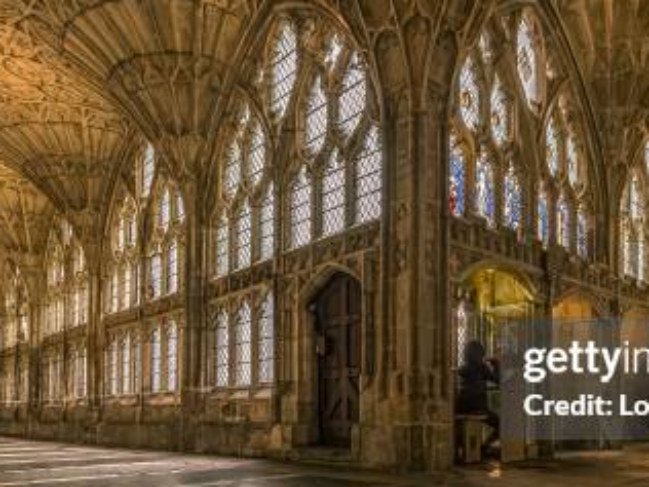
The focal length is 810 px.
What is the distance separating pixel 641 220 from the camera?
80.3 ft

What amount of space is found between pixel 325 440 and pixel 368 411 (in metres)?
3.32

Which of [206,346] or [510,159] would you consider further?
[206,346]

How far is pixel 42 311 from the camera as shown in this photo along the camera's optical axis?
3567 centimetres

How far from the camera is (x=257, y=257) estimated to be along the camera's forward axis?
2030cm

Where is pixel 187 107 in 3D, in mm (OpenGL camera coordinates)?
(-3639, 3646, -22072)

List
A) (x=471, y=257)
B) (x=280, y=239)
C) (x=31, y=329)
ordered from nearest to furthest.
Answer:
1. (x=471, y=257)
2. (x=280, y=239)
3. (x=31, y=329)

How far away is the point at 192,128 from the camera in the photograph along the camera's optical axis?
2207 cm

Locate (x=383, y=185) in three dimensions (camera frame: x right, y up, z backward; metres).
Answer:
(1.09, 1.06, -14.81)

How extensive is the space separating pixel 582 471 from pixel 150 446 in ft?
44.6

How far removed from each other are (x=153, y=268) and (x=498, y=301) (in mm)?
11987

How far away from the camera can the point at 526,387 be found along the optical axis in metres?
17.4

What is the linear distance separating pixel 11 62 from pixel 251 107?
711 centimetres

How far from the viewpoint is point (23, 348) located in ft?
122

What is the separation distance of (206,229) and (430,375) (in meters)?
10.0

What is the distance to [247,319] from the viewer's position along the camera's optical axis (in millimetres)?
20248

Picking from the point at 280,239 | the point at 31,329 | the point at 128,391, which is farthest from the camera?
the point at 31,329

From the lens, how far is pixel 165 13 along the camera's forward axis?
66.2 feet

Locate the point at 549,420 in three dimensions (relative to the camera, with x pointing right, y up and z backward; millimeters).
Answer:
(4941, -3877, -17463)

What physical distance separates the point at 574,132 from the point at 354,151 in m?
7.36

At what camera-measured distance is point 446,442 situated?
45.5ft
